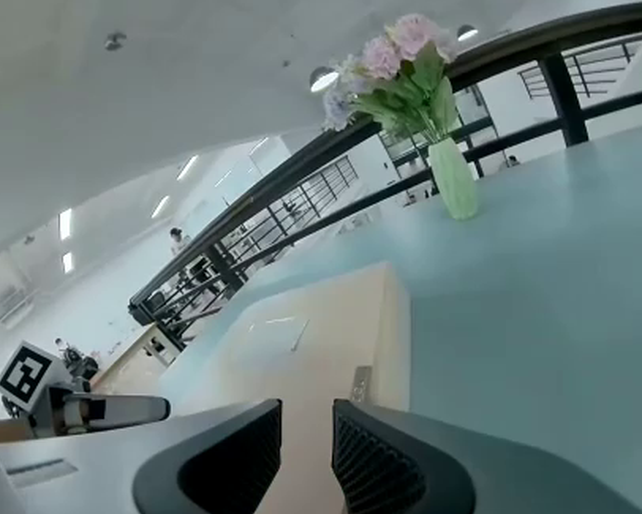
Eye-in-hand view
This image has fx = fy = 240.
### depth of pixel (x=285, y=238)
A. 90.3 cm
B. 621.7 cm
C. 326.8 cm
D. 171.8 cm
A.

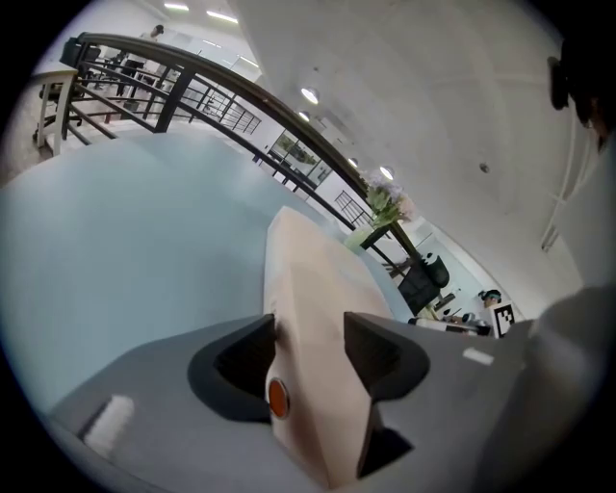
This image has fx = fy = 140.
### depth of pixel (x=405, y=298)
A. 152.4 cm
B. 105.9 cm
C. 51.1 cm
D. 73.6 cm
B.

